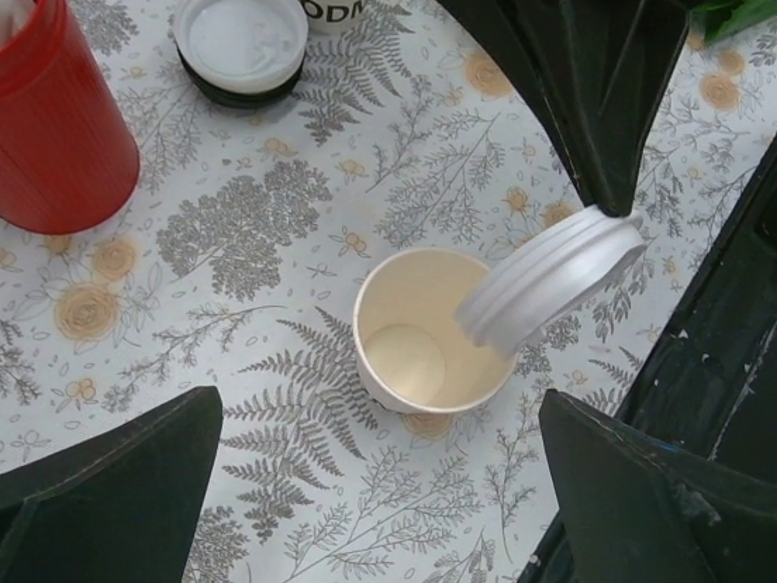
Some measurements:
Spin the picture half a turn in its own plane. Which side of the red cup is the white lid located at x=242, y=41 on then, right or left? Left
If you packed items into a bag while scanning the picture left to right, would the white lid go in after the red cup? Yes
